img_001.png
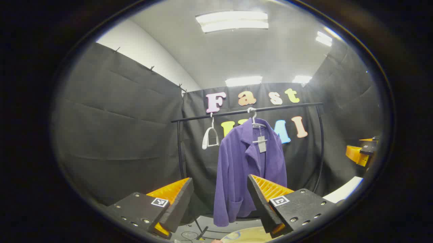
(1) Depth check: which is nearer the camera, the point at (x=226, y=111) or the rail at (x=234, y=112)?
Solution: the rail at (x=234, y=112)
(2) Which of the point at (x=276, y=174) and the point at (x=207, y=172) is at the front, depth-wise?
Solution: the point at (x=276, y=174)
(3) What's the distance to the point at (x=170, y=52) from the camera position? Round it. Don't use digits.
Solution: sixty-nine inches
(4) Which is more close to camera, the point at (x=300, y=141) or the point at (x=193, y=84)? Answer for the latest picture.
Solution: the point at (x=300, y=141)
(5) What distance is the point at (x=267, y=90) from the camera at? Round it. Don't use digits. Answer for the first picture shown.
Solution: fifty inches
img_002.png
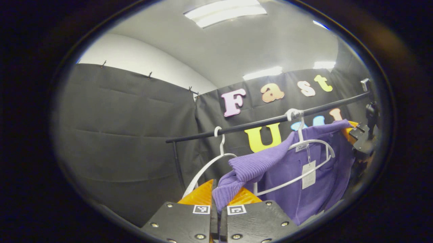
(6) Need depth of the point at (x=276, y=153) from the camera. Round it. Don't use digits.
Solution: six inches
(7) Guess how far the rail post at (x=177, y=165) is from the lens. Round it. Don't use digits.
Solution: sixteen inches
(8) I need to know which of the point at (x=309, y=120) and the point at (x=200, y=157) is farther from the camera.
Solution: the point at (x=200, y=157)
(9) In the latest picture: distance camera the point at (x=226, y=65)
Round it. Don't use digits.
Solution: eighty-seven inches
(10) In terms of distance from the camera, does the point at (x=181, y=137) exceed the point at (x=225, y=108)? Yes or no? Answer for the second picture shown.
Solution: no
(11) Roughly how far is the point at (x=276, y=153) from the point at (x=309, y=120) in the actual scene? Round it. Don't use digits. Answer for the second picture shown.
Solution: thirty-four inches
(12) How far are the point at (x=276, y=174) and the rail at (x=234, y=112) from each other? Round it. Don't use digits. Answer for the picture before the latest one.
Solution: eighteen inches
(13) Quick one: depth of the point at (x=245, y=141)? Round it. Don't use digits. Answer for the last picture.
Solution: thirty-six inches
